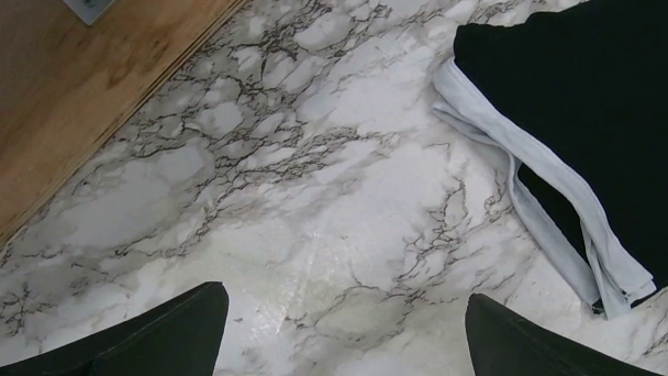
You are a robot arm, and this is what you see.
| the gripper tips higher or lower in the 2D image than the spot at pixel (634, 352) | higher |
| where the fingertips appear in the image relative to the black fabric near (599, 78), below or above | below |
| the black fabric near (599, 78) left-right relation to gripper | right |
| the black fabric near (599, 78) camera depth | 11.0 inches |
